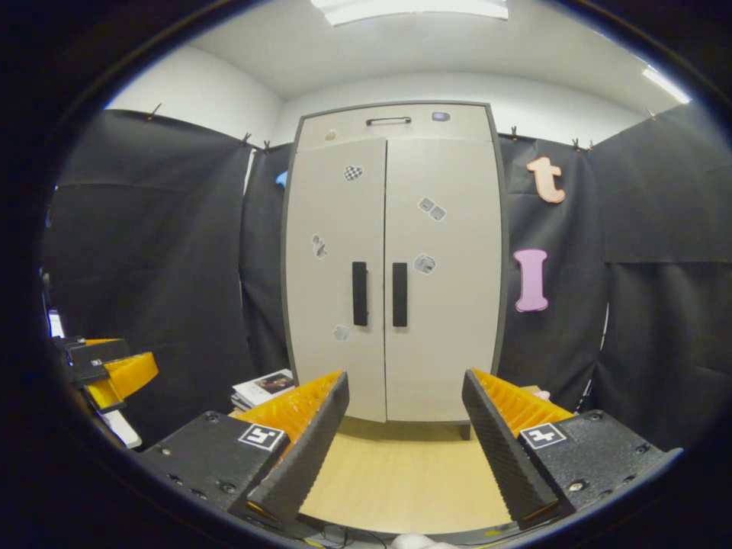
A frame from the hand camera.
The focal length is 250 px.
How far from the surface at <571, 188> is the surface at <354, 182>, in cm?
Around 111.8 cm.
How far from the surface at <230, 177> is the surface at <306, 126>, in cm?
Around 70.8 cm.
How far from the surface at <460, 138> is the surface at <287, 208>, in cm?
Around 47.4 cm.
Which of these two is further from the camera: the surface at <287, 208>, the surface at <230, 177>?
The surface at <230, 177>, by depth.
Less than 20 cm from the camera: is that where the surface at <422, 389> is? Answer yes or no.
No.
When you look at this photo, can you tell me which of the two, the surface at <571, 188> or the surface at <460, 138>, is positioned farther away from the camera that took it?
It would be the surface at <571, 188>.
